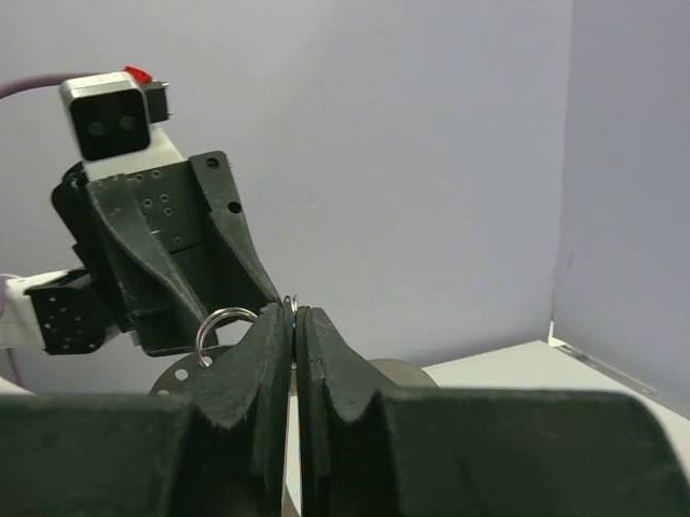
The distance from the camera to the surface at (148, 231) comes out to 23.2 centimeters.
The real-world distance between the surface at (43, 137) and the surface at (87, 24) is approximately 15.4 centimeters.
Of the surface at (43, 137) and the surface at (381, 211), the one sitting further away is the surface at (381, 211).
The distance between the lens and the surface at (119, 321) is 33.5 centimeters.
The depth of the surface at (392, 184) minus the depth of the surface at (87, 24) comes out to 21.2 centimeters.
Along the camera's viewing axis, the surface at (122, 213) is 23.5 centimeters out.
